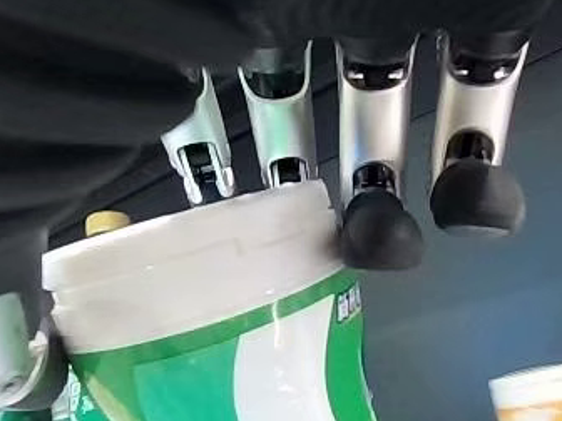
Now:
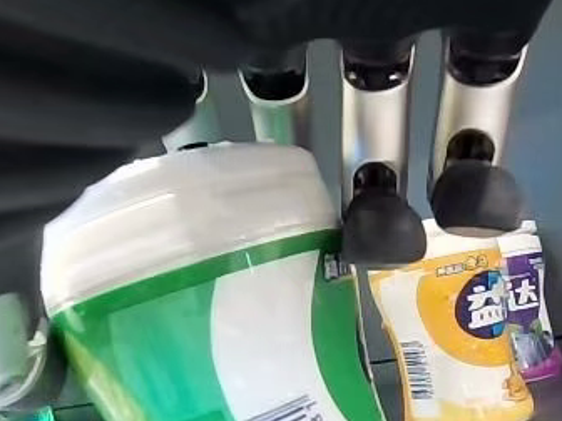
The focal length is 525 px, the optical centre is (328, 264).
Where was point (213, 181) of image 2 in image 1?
moved
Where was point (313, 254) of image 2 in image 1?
moved
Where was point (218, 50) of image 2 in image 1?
on the gripper
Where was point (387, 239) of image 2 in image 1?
moved
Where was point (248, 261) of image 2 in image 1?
moved
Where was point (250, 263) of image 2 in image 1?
moved
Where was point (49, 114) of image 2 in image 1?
on the gripper
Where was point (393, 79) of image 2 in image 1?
on the gripper
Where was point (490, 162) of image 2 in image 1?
on the gripper
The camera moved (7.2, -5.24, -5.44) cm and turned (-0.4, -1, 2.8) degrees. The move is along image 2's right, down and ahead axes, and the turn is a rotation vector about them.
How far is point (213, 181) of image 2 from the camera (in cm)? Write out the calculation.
Match in image 1: it moved, so can't triangulate
Depth: about 10.8 cm
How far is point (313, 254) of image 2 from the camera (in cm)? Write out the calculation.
Match in image 1: it moved, so can't triangulate
Depth: about 11.8 cm
